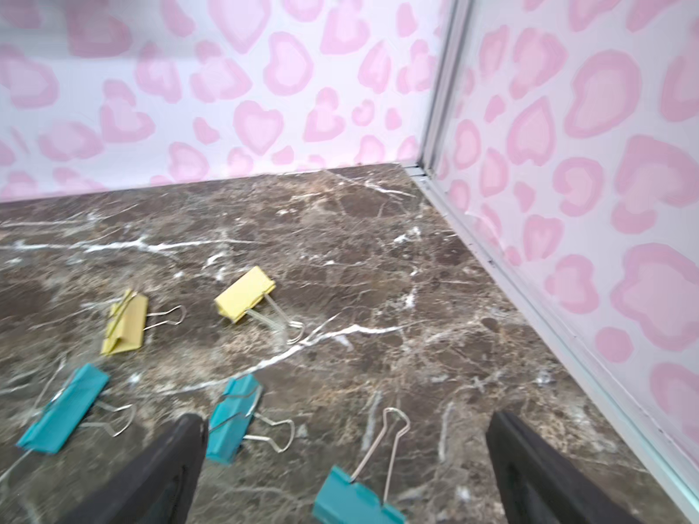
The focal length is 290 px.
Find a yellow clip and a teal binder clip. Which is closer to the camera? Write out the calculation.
Yellow clip: at (245, 293), depth ≈ 27.7 cm
Teal binder clip: at (347, 503), depth ≈ 17.4 cm
Compare the depths: 17.4 < 27.7
Closer: teal binder clip
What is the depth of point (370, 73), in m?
0.451
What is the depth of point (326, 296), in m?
0.299
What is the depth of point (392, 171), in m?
0.484
